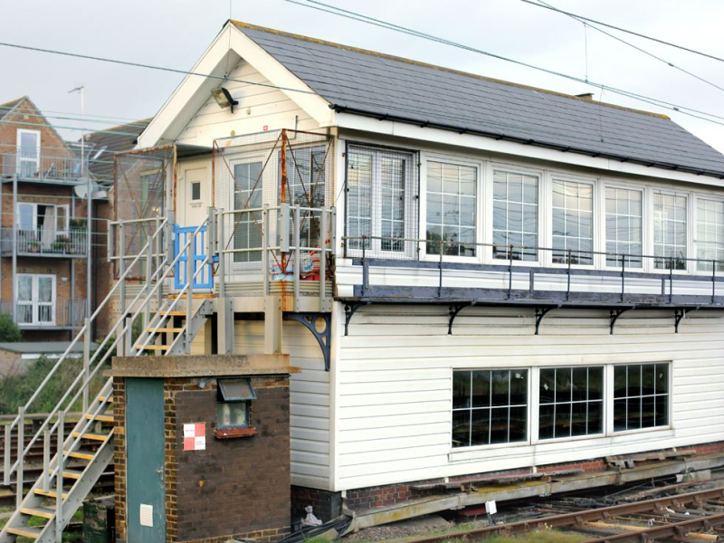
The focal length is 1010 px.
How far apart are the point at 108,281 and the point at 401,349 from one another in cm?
3255

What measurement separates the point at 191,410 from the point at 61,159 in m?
34.4

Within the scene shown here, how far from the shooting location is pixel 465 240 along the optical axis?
1513cm

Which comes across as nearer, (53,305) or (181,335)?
(181,335)

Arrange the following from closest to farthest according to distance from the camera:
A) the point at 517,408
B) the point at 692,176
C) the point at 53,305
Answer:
the point at 517,408 → the point at 692,176 → the point at 53,305

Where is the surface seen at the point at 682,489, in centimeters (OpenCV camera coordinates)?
(547, 371, 1721)

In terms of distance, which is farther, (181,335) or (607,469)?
(607,469)

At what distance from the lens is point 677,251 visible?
61.3 feet

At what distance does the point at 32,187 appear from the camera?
140 ft

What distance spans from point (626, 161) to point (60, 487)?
1057 centimetres

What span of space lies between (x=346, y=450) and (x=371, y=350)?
4.47 feet

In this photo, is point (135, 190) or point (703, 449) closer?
point (135, 190)

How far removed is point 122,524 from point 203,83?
6.56m

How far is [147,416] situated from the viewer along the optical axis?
11.7m

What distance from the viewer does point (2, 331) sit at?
39.4 m

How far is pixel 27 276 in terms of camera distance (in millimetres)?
42483

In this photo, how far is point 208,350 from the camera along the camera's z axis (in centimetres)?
1475

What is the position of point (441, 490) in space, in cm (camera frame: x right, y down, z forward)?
(113, 311, 1438)

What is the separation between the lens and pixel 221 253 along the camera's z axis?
13.3 meters

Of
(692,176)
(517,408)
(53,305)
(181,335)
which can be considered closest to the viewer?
(181,335)

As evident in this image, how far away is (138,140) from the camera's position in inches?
640

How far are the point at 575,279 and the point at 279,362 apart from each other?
6296 mm

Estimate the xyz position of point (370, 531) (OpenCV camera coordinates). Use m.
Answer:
(0.11, 3.38, 13.16)
